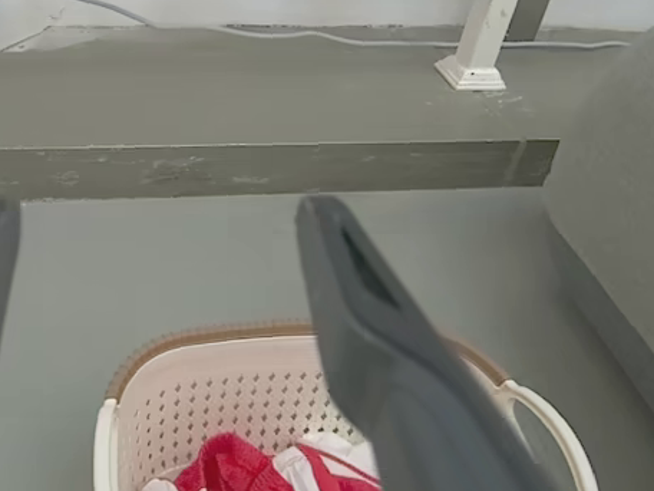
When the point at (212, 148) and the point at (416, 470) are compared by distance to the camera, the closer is the point at (416, 470).
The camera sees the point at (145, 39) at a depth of 97cm.
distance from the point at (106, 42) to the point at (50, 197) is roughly 29cm
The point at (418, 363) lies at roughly 9cm from the camera.
